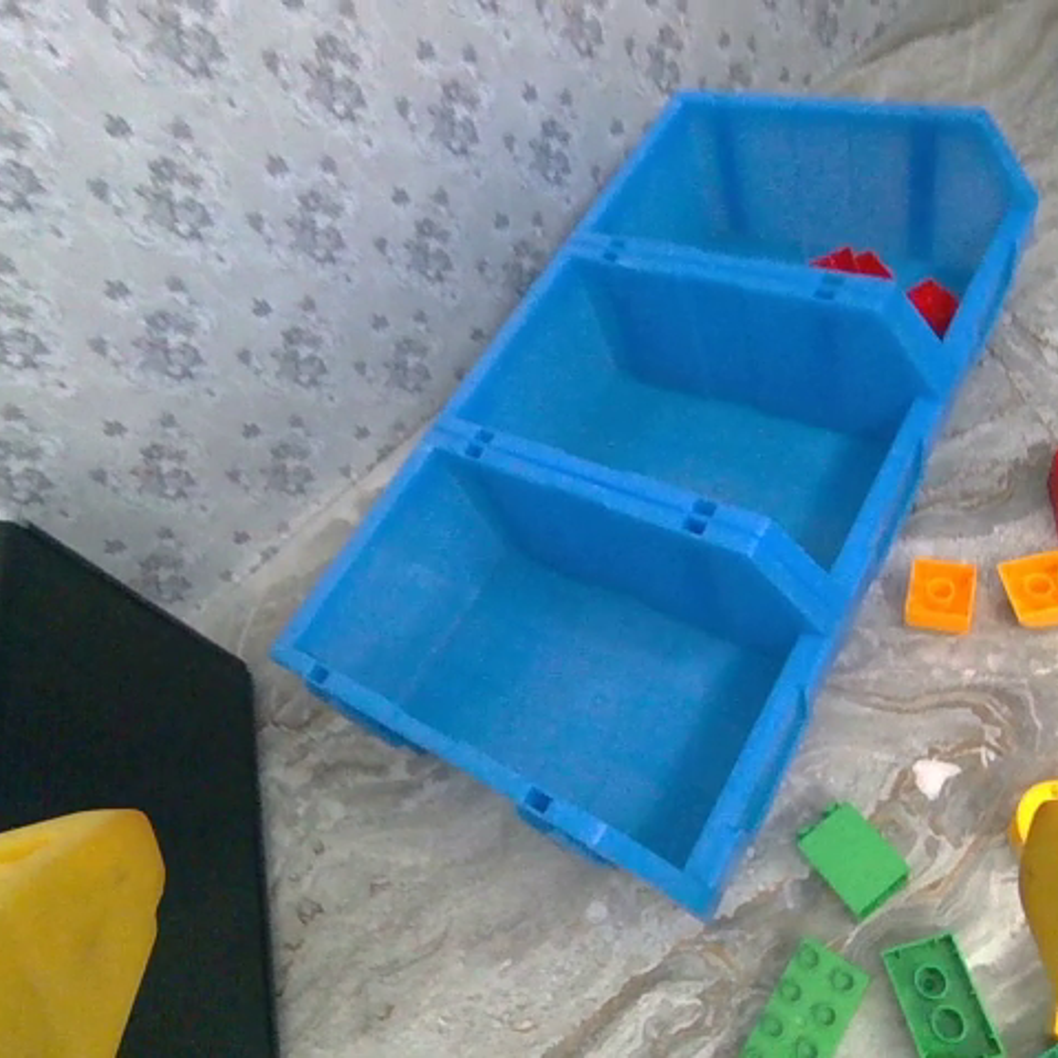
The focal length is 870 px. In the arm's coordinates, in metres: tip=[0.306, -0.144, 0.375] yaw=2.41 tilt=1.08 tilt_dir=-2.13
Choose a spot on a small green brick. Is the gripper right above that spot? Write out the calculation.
Small green brick: at (843, 847)
Going straight down, the gripper lands: below the picture
Error right in the picture: about 0.019 m
Error up in the picture: about 0.083 m
Picture right, in the arm's axes = (cos(yaw), sin(yaw)) = (cos(2.41), sin(2.41)) = (-0.744, 0.668)
Picture up, in the arm's axes = (-sin(yaw), cos(yaw)) = (-0.668, -0.744)
Move = error right * picture right + error up * picture up = 0.019 * (-0.744, 0.668) + 0.083 * (-0.668, -0.744) = (-0.070, -0.049) m
Target = tip + move = (0.306, -0.144) + (-0.070, -0.049) = (0.236, -0.193) m
Distance to move = sqrt((-0.070)^2 + (-0.049)^2) = 0.085 m
Lined up (within 0.02 m)? 0.085 >= 0.02, so no
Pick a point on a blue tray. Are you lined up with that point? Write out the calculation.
Blue tray: at (594, 600)
Going straight down, the gripper lands: below the picture
Error right in the picture: about -0.104 m
Error up in the picture: about 0.243 m
Picture right, in the arm's axes = (cos(yaw), sin(yaw)) = (cos(2.41), sin(2.41)) = (-0.744, 0.668)
Picture up, in the arm's axes = (-sin(yaw), cos(yaw)) = (-0.668, -0.744)
Move = error right * picture right + error up * picture up = -0.104 * (-0.744, 0.668) + 0.243 * (-0.668, -0.744) = (-0.085, -0.250) m
Target = tip + move = (0.306, -0.144) + (-0.085, -0.250) = (0.221, -0.394) m
Distance to move = sqrt((-0.085)^2 + (-0.250)^2) = 0.264 m
Lined up (within 0.02 m)? 0.264 >= 0.02, so no
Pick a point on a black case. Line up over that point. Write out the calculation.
Black case: at (40, 695)
Going straight down, the gripper lands: below the picture
Error right in the picture: about -0.306 m
Error up in the picture: about 0.131 m
Picture right, in the arm's axes = (cos(yaw), sin(yaw)) = (cos(2.41), sin(2.41)) = (-0.744, 0.668)
Picture up, in the arm's axes = (-sin(yaw), cos(yaw)) = (-0.668, -0.744)
Move = error right * picture right + error up * picture up = -0.306 * (-0.744, 0.668) + 0.131 * (-0.668, -0.744) = (0.140, -0.302) m
Target = tip + move = (0.306, -0.144) + (0.140, -0.302) = (0.446, -0.446) m
Distance to move = sqrt(0.140^2 + (-0.302)^2) = 0.333 m
Lined up before the move (within 0.02 m)? 0.333 >= 0.02, so no
